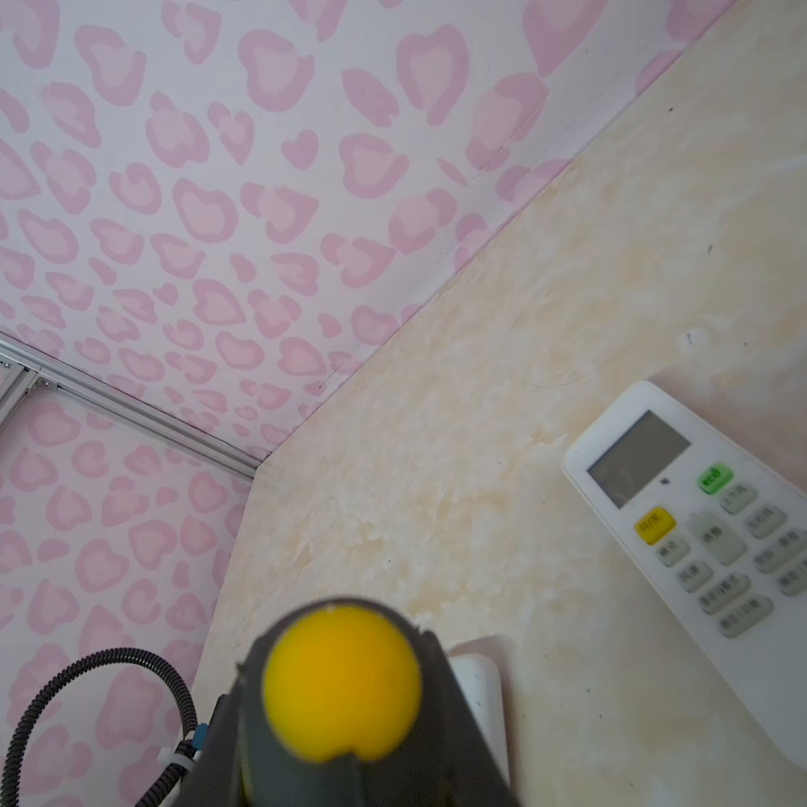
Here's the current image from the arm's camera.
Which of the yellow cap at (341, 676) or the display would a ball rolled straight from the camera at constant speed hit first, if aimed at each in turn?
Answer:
the yellow cap
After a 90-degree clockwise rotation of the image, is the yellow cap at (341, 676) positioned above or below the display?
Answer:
above
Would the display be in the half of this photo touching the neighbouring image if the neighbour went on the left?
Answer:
no
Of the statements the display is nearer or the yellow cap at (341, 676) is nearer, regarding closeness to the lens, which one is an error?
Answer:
the display is nearer
